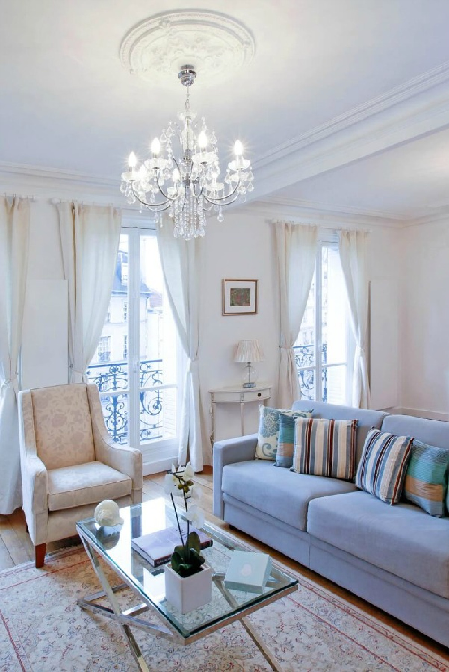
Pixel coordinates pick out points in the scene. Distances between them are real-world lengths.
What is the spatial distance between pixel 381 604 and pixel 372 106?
2656 millimetres

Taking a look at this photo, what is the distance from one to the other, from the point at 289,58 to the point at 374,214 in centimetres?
398

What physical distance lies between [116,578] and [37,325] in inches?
82.6

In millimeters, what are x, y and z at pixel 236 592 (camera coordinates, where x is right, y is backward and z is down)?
(48, -2016, 1032)

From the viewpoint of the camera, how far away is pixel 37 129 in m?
3.16

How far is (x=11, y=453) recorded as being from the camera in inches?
154

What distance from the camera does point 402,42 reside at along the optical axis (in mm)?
2207

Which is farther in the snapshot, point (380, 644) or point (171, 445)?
point (171, 445)

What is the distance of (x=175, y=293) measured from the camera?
4.83m

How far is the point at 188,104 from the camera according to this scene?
2.56 meters

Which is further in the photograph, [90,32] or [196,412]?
[196,412]

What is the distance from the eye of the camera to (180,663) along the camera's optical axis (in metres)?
2.22

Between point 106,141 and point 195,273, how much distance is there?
5.63 feet

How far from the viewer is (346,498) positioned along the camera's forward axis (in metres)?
2.89

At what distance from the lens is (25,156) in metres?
3.68

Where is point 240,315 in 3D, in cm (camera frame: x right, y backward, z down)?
(17, -530, -22)

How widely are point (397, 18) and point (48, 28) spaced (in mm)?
1422

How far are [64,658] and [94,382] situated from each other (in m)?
2.58

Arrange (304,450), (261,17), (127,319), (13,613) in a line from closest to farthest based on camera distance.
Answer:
(261,17)
(13,613)
(304,450)
(127,319)

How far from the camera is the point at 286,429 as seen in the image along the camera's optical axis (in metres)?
3.54

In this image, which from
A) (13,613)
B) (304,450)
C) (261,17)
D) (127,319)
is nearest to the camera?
(261,17)

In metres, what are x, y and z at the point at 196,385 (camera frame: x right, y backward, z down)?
(-0.28, -4.89, 0.48)

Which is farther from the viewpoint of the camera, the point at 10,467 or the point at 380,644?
the point at 10,467
